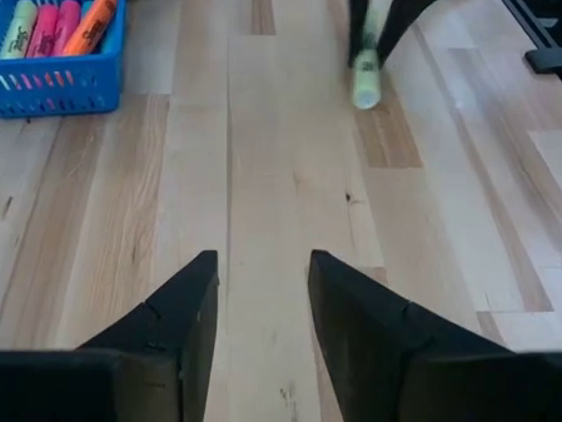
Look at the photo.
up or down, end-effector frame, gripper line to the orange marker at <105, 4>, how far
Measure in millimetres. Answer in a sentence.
The orange marker at <105, 4> is 92 millimeters up.
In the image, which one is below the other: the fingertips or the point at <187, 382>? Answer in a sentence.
In the image, the point at <187, 382> is below the fingertips.
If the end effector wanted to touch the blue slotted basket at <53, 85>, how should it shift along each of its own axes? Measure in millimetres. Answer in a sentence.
Travel 128 millimeters left, 36 millimeters up and 181 millimeters forward.
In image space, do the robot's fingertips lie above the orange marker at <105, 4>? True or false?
False.
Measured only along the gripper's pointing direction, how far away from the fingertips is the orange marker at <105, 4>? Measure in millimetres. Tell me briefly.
Estimated 254 millimeters.
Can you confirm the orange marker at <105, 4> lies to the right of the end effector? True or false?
false
